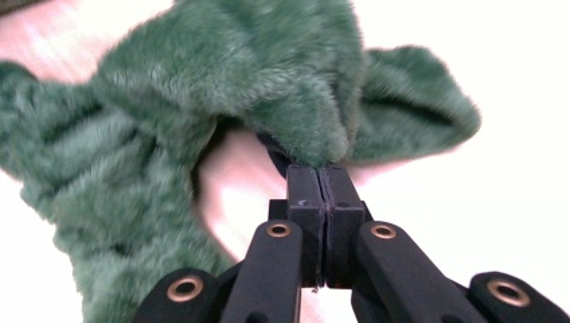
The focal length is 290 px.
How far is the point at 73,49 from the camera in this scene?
0.770 feet

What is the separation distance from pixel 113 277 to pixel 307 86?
9.2cm

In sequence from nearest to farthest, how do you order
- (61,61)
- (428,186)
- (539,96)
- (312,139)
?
(312,139), (428,186), (539,96), (61,61)

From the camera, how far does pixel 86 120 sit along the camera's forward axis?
126 millimetres

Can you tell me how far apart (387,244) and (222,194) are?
0.112m

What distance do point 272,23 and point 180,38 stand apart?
33mm

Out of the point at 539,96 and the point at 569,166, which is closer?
the point at 569,166

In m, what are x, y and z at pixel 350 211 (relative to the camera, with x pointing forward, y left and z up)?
(0.074, -0.017, -0.013)

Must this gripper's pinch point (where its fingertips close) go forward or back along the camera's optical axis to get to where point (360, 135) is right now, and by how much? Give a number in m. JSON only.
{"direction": "forward", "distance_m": 0.044}

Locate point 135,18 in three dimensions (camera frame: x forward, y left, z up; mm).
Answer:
(254, 131, 125)

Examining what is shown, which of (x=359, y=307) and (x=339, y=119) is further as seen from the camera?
(x=339, y=119)

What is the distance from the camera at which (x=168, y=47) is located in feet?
0.341

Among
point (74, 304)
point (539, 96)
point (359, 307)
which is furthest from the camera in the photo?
point (539, 96)

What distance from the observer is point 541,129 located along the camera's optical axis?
6.89 inches

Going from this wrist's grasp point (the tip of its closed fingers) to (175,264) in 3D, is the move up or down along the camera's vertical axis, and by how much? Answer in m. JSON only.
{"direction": "down", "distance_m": 0.033}

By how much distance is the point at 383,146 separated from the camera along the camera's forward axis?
0.160 meters

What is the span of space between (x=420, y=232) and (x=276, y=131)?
93mm

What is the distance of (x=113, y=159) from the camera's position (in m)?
0.116

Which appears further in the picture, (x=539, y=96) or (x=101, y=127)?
(x=539, y=96)

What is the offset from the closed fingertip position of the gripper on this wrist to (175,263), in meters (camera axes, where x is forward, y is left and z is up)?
(0.001, 0.051, -0.033)

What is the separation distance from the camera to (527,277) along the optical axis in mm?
124

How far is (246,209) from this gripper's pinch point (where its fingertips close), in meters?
0.054

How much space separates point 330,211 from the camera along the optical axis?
0.077 metres

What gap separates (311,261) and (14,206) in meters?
0.178

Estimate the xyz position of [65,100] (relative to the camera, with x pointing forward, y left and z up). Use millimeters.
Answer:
(125, 94, 26)

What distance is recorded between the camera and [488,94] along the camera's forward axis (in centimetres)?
19.1

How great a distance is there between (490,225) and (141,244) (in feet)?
0.536
